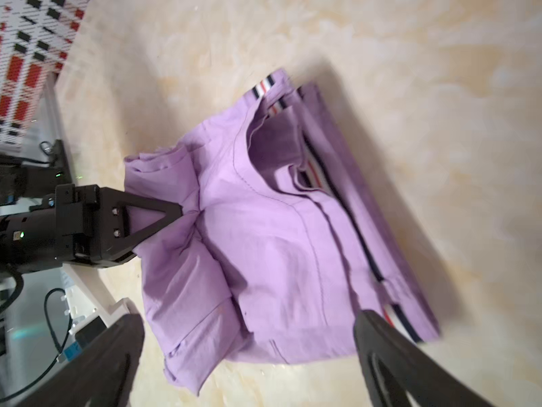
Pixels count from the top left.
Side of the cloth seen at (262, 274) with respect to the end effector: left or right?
Right, that's it.

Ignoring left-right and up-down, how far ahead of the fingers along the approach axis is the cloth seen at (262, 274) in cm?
Around 9.1 centimeters forward.

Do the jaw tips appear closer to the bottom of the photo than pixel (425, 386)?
No.

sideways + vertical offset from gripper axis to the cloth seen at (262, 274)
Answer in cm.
Go 1.5 centimeters right and 5.6 centimeters down.

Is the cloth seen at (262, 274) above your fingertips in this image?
Yes.

